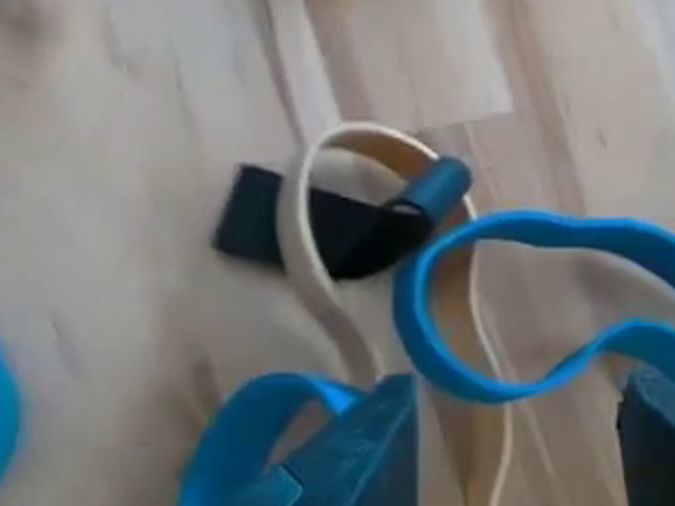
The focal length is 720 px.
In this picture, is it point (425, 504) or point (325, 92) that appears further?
point (325, 92)

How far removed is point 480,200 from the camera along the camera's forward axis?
17.4 centimetres

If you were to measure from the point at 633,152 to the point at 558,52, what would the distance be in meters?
0.033

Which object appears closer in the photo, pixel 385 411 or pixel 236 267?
pixel 385 411

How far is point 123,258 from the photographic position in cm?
16.7

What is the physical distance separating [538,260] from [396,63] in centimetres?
6.0

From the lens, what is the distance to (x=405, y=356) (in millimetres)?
148

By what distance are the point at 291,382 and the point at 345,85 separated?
0.249 feet

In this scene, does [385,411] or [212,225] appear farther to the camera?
[212,225]

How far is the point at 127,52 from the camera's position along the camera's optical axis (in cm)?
17.7

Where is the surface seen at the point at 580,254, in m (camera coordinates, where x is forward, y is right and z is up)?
(0.173, 0.060, 0.000)

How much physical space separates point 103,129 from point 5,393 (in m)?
0.060

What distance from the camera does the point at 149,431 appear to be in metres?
0.159

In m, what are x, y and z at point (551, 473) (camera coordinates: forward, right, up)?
(0.161, 0.050, -0.052)

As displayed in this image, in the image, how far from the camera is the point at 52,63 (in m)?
0.176

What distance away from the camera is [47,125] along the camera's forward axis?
0.566ft

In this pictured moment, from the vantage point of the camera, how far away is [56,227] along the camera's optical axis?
16.8cm
